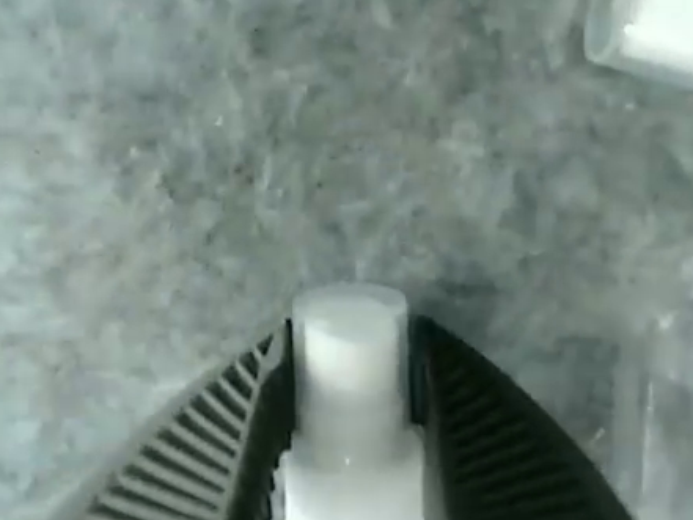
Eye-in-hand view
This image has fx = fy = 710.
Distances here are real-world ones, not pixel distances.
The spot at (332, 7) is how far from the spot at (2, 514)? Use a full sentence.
The 3D distance between the spot at (2, 514) and the spot at (332, 7) comes to 109 mm.
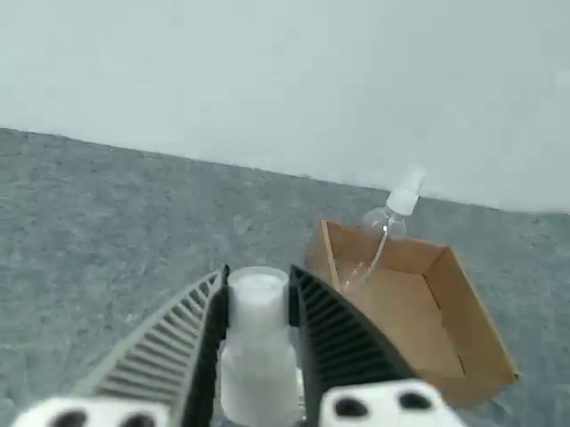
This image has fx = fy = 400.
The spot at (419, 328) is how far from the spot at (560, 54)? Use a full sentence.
The 3D distance between the spot at (560, 54) and the spot at (419, 328) comes to 412 mm.
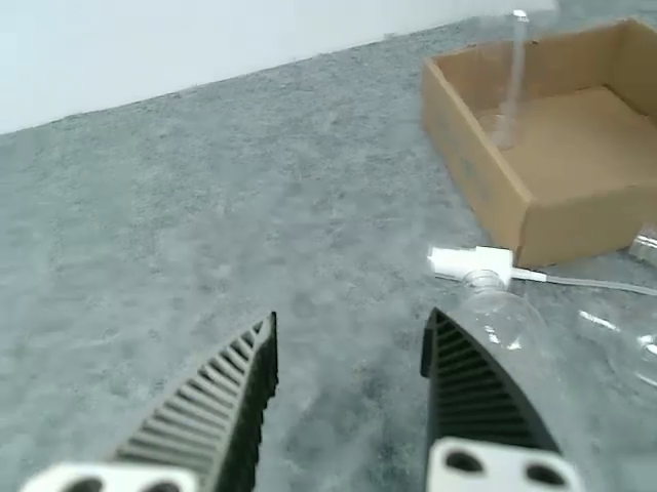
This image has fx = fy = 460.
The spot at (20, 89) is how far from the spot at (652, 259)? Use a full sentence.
The 3D distance between the spot at (652, 259) and the spot at (20, 89) comes to 501 mm.
